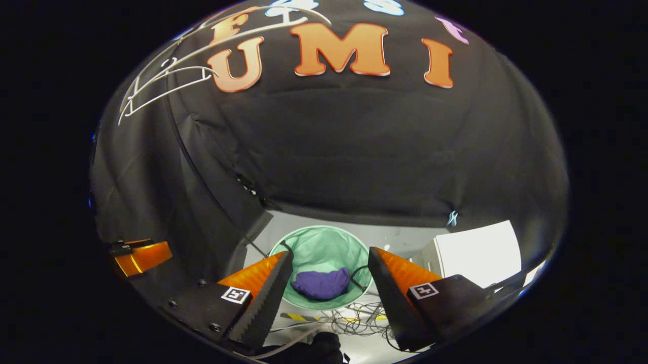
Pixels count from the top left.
Depth to the grey floor near [405, 237], please.
about 112.2 centimeters
At what distance from the camera does point [404, 248] appear?
about 104.9 centimeters
Looking at this photo, would you say the purple garment near [322, 284] is nearer to the camera than point [236, 234]? Answer yes or no.
yes
